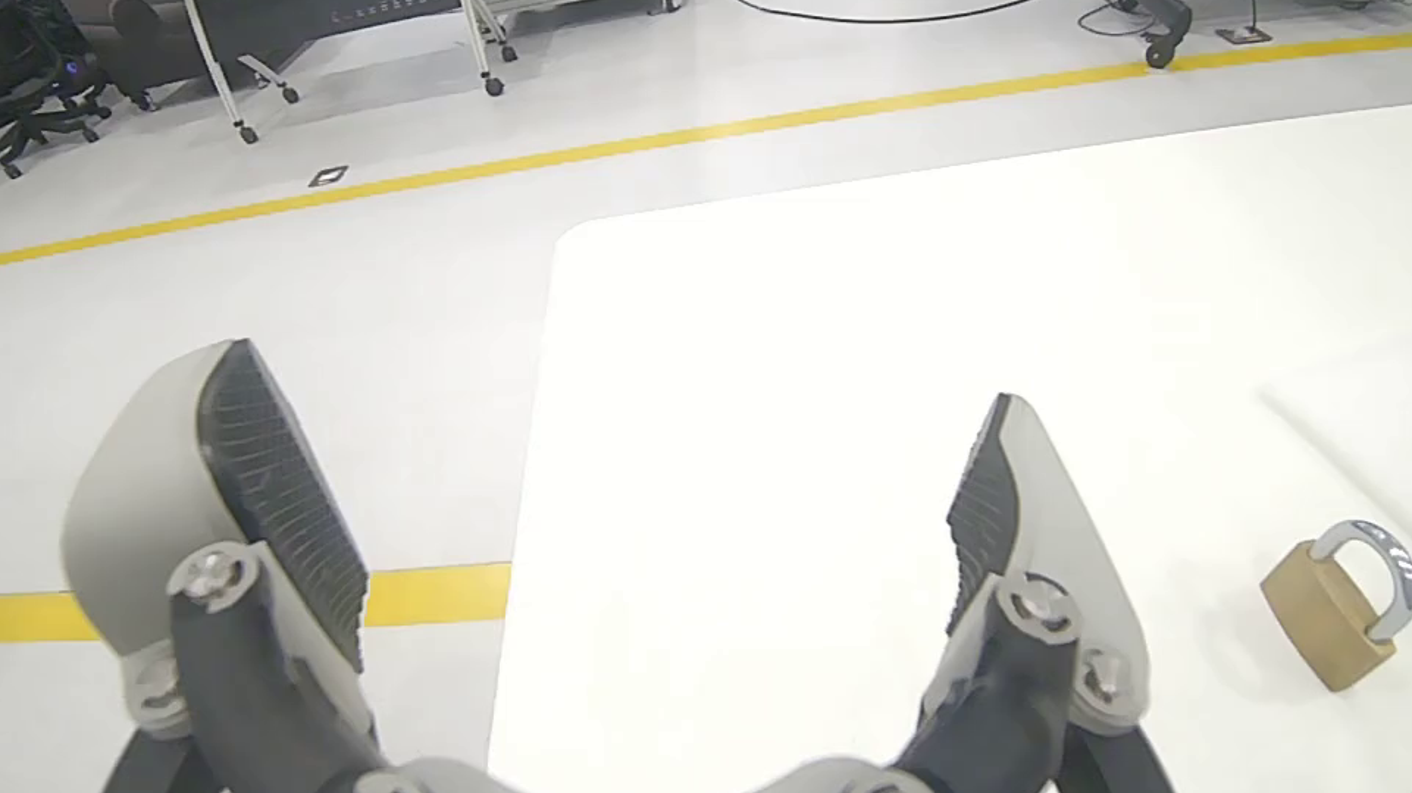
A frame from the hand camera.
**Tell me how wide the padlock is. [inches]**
2.0

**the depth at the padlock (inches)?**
9.2

